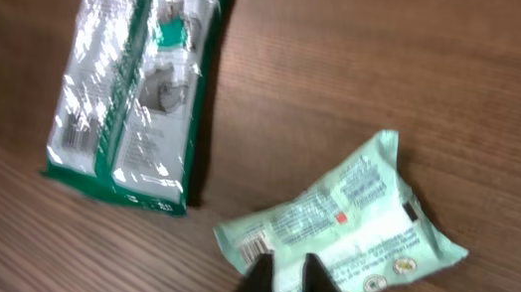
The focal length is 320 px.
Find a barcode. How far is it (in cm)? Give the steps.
Pixel: (80, 137)
Endpoints: (77, 151), (84, 117)
Apparent span = sqrt((84 - 77)**2 + (151 - 117)**2) = 35 px
Physical span ~ 2.8 cm
Depth = focal length * physical span / apparent span = 320 * 2.8 / 35 = 25.6 cm
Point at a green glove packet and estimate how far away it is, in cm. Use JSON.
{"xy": [356, 221], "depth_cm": 17.5}
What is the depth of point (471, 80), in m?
0.186
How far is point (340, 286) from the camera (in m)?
0.176
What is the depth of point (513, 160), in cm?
17.8
